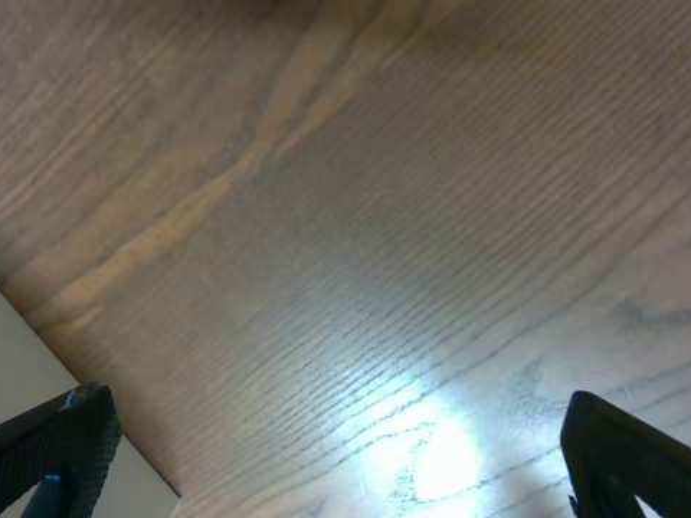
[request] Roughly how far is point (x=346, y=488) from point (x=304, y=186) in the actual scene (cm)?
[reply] I'd say 19.0 cm.
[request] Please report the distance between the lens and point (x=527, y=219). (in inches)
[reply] 10.1 in, roughly.
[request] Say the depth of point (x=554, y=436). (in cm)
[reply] Its depth is about 27.9 cm.
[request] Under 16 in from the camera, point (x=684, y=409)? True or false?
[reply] true
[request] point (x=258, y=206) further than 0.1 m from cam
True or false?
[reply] true
